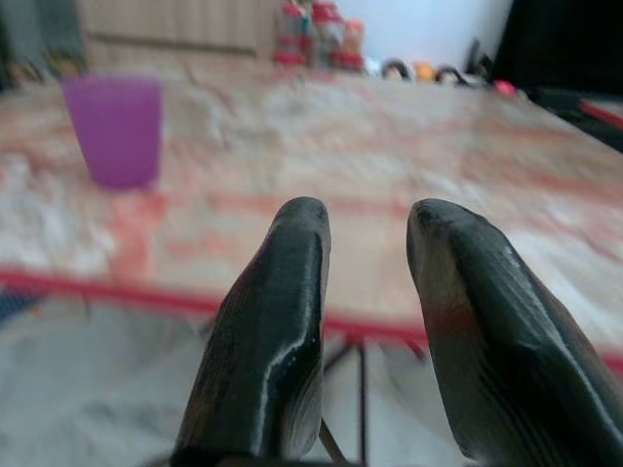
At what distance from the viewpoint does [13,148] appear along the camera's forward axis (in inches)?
14.55

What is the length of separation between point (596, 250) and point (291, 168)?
256mm

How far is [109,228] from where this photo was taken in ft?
0.885

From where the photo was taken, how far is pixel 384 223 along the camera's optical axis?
31.1 cm

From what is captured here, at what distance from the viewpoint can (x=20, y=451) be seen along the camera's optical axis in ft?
2.762

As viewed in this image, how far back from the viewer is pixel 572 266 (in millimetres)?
286

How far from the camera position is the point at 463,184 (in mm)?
401

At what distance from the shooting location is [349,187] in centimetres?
36.4

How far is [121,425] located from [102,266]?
843 mm

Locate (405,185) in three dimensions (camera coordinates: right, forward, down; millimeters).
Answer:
(87, 382, -45)

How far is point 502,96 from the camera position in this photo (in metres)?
0.880

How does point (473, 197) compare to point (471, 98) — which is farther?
point (471, 98)

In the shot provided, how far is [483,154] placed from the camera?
49.6 cm

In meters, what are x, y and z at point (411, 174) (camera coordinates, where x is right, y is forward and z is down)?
(0.098, 0.407, -0.058)

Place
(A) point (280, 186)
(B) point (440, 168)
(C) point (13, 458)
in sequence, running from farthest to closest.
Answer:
(C) point (13, 458)
(B) point (440, 168)
(A) point (280, 186)

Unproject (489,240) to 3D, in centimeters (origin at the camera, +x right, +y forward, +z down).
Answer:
(3.1, 7.2, 0.1)

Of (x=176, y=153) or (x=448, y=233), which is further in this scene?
(x=176, y=153)

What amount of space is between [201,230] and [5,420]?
94.8cm

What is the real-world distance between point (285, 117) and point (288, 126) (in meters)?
0.043

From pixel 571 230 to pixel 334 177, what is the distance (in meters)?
0.202

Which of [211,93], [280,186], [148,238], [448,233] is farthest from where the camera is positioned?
[211,93]

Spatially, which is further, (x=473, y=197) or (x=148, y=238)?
(x=473, y=197)

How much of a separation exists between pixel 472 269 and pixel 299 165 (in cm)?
34.0
